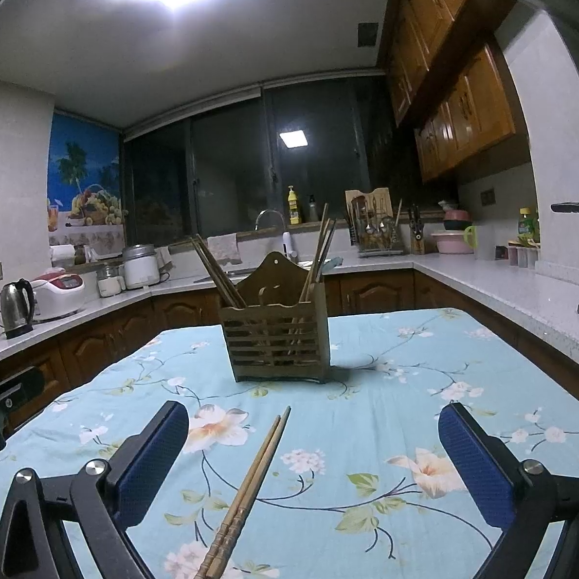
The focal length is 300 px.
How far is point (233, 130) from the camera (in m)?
1.96
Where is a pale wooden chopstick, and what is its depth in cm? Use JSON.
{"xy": [212, 552], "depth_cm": 15.6}
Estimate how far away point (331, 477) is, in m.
0.23
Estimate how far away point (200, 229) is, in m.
2.16
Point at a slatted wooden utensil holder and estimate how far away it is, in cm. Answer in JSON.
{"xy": [277, 337], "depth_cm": 41.4}
